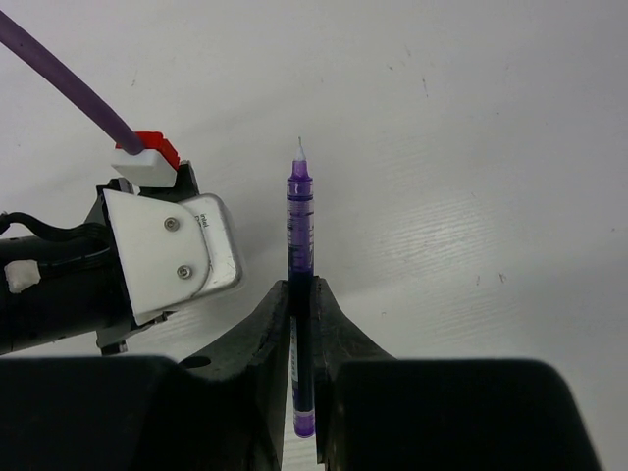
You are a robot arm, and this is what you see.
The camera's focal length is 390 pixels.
Is the surface at (454, 341) nearer to the camera than the surface at (59, 315), or the other way round? The surface at (59, 315)
From this vantage point, how far off is the surface at (535, 26)? Roughly is fine. 30 centimetres
checking depth order, the surface at (61, 25) or the surface at (605, 420) nearer the camera? The surface at (605, 420)
Check whether the distance from the camera to the surface at (312, 29) is below 20 centimetres. No
Judging from the image, how far is the surface at (454, 341) from the surface at (59, 315)? Roughly is fine. 25 centimetres
How far does the surface at (12, 246) lie from the point of view of this shot? Roughly is fine. 18 centimetres
